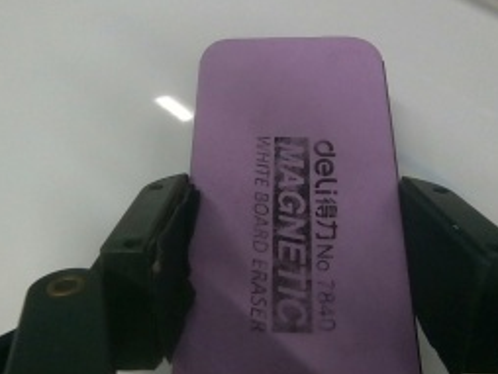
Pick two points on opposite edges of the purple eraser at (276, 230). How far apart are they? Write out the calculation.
Actual size ≈ 4.0 cm
Edges: (197, 230), (400, 230)
Size in the image = 400 - 197 = 203 px
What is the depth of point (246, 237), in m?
0.084
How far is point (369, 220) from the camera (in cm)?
8.5
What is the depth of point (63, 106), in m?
0.145
